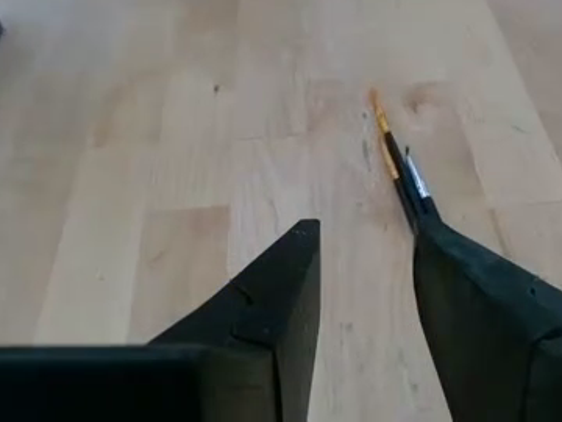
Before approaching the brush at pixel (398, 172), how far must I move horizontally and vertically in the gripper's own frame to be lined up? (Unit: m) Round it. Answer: 0.04 m right, 0.06 m down.
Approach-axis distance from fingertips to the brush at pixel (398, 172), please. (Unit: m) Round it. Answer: Around 0.17 m.
